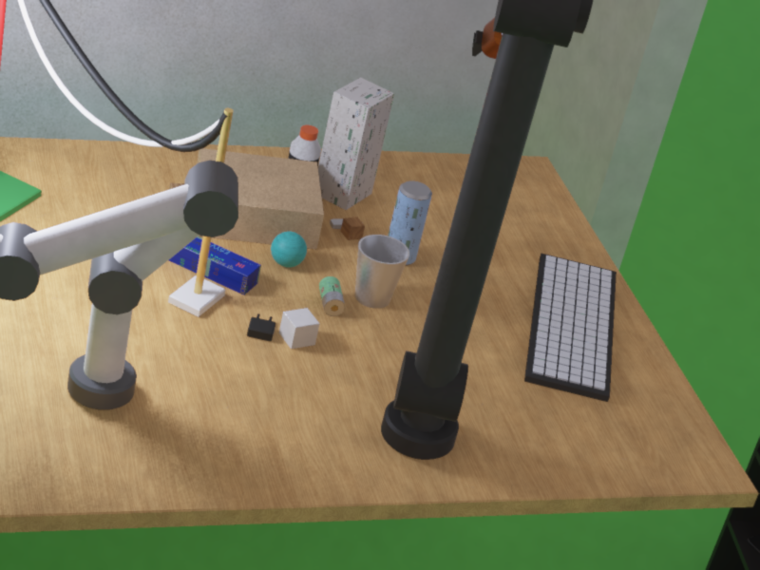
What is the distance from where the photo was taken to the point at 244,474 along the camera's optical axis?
7.786 ft

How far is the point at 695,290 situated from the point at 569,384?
224.4 cm

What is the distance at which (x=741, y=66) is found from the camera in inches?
240.33

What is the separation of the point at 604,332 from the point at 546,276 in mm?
157

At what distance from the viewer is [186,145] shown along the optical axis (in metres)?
2.557

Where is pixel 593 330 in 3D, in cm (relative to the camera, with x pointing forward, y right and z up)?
(279.9, 33.6, -7.1)

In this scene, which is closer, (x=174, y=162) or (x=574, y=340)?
(x=574, y=340)

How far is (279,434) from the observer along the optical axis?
2457mm

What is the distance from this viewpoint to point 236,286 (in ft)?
8.905

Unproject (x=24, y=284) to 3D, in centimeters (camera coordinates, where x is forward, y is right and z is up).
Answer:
(225.1, -45.1, 0.1)

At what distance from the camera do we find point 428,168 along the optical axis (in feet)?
10.341

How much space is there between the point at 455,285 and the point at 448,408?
0.673 ft

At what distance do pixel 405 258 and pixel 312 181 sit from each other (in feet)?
0.879

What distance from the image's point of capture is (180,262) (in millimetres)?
2742

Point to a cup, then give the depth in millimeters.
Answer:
(379, 269), 2704 millimeters

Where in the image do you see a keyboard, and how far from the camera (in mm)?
(572,328), 2790 mm

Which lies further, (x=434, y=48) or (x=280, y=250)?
(x=434, y=48)

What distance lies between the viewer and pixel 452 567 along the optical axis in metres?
3.721

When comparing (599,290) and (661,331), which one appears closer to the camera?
(599,290)
